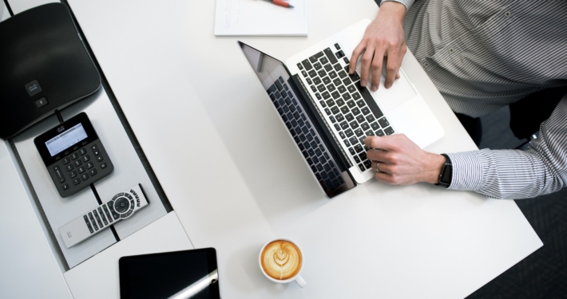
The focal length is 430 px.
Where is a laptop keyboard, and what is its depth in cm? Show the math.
Pixel: (345, 103)
Edges: (318, 53), (370, 165)
Apparent size = √((370 - 318)² + (165 - 53)²) = 123 px
Actual size ≈ 25.7 cm
Depth = focal length · actual size / apparent size = 430 · 25.7 / 123 = 89.8 cm
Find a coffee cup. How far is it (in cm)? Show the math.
Pixel: (282, 261)
Edges: (266, 243), (304, 286)
Apparent size = √((304 - 266)² + (286 - 243)²) = 57 px
Actual size ≈ 11.0 cm
Depth = focal length · actual size / apparent size = 430 · 11.0 / 57 = 83.0 cm
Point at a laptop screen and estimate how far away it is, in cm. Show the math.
Pixel: (299, 121)
Edges: (241, 43), (342, 191)
Apparent size = √((342 - 241)² + (191 - 43)²) = 179 px
Actual size ≈ 35.2 cm
Depth = focal length · actual size / apparent size = 430 · 35.2 / 179 = 84.6 cm
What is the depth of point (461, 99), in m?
1.06
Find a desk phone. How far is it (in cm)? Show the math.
Pixel: (73, 155)
Edges: (62, 123), (85, 187)
Apparent size = √((85 - 62)² + (187 - 123)²) = 68 px
Actual size ≈ 14.6 cm
Depth = focal length · actual size / apparent size = 430 · 14.6 / 68 = 92.3 cm
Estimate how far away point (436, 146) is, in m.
0.92
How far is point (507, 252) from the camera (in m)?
0.86
